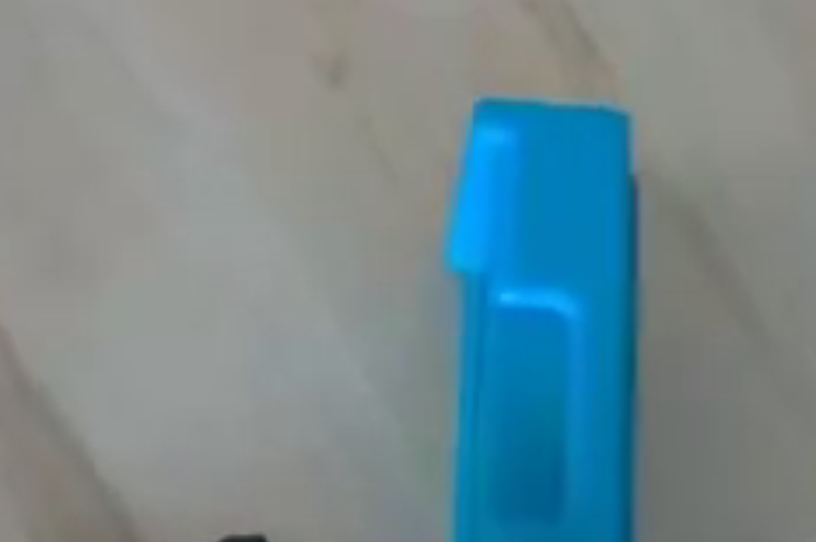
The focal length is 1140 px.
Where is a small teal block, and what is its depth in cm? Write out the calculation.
Position in the image: (537, 442)
Opposite edges: (457, 428), (635, 437)
Size in the image = sqrt((635 - 457)^2 + (437 - 428)^2) = 178 px
Actual size ≈ 1.6 cm
Depth = focal length * actual size / size in the image = 1140 * 1.6 / 178 = 10.2 cm
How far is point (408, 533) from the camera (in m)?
0.134
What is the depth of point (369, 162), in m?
0.145
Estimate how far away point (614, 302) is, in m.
0.106
